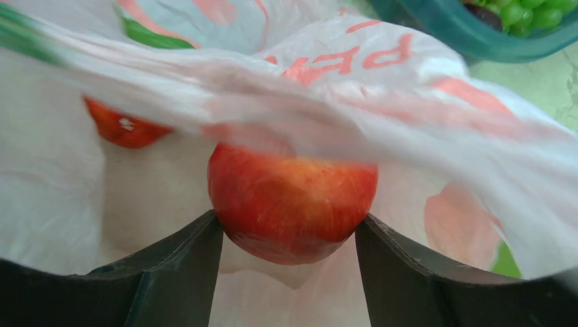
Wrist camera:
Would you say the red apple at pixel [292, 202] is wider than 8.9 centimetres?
Nope
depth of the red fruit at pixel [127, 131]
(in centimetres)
19.0 centimetres
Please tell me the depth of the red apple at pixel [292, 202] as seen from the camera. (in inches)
4.1 inches
